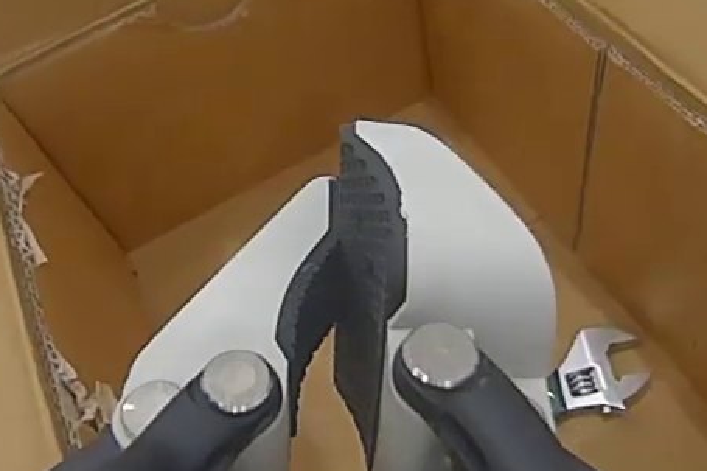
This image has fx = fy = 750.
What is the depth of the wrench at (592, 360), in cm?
36.2
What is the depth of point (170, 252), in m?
0.455
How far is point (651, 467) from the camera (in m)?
0.331
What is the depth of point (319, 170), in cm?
47.3
